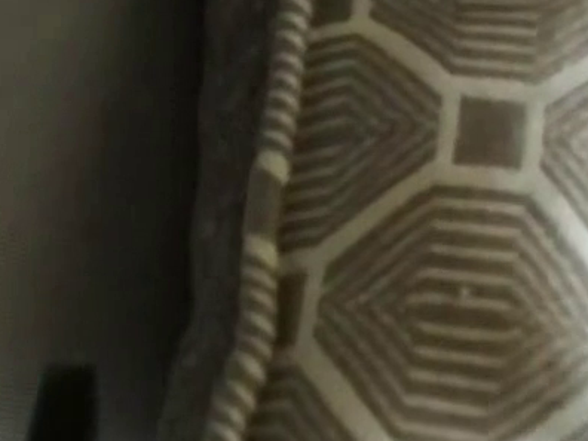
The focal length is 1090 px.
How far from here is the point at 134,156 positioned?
11.33 inches

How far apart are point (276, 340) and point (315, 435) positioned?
17 mm

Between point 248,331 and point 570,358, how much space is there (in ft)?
0.164

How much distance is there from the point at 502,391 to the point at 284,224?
1.71 inches

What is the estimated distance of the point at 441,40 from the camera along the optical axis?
192mm

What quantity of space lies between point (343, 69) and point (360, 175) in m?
0.021

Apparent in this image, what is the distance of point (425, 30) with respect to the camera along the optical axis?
19.3cm

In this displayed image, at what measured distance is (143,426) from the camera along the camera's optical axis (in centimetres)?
26.8

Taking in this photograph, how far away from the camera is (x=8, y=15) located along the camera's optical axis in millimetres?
267

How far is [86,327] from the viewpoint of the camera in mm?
262

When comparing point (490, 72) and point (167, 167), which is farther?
point (167, 167)

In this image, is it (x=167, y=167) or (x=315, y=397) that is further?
(x=167, y=167)

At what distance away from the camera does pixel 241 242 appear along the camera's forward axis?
0.600 feet

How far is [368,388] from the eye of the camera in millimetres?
168

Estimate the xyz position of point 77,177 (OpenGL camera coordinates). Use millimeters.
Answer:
(-54, 11, -271)

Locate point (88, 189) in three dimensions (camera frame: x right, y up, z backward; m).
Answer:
(-0.052, 0.008, -0.273)

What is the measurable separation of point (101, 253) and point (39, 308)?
2.5 centimetres

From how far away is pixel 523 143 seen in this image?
0.185m

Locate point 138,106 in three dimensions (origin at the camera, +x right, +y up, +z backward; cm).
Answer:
(-4.2, 3.1, -29.3)
